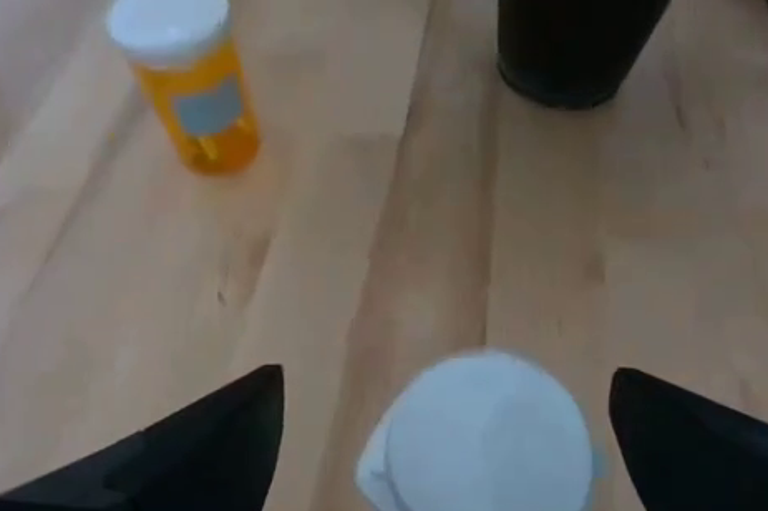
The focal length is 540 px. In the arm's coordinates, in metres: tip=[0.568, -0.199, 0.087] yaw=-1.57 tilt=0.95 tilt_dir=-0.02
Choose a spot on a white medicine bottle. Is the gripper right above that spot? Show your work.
White medicine bottle: pixel (488, 457)
Where the gripper would land: (459, 396)
Offset right in the picture: about 0.005 m
Offset up in the picture: about -0.013 m
Picture right, in the arm's axes = (cos(yaw), sin(yaw)) = (cos(-1.57), sin(-1.57)) = (0.001, -1.000)
Picture up, in the arm's axes = (-sin(yaw), cos(yaw)) = (1.000, 0.001)
Move = offset right * picture right + offset up * picture up = 0.005 * (0.001, -1.000) + (-0.013) * (1.000, 0.001) = (-0.013, -0.005) m
New position = tip + move = (0.568, -0.199) + (-0.013, -0.005) = (0.555, -0.204) m
Distance to move = sqrt((-0.013)^2 + (-0.005)^2) = 0.014 m
Lined up (within 0.02 m)? 0.014 < 0.02, so yes
